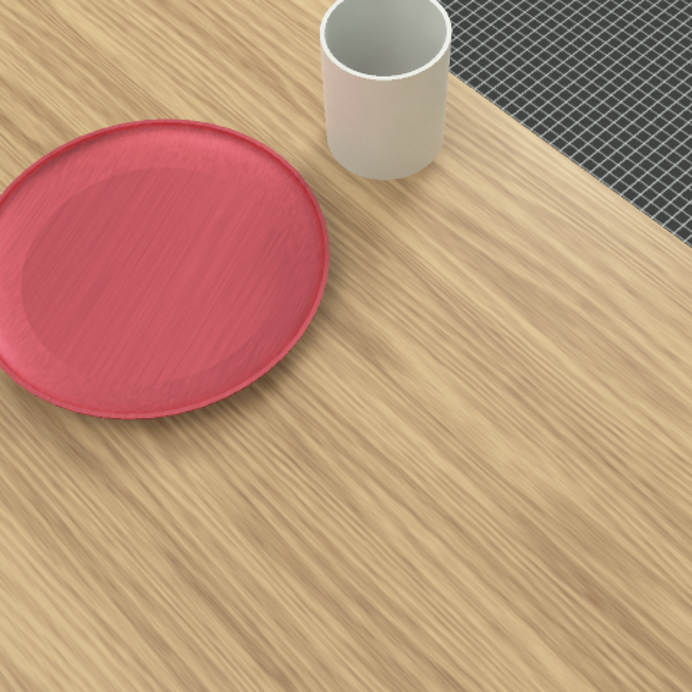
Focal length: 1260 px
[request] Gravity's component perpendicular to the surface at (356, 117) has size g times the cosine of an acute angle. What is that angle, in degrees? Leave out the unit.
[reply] 89
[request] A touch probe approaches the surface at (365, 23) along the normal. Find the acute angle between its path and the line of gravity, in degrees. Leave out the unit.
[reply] 90
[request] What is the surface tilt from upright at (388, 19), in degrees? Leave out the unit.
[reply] 0
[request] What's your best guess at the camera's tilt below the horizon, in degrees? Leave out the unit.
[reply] 59
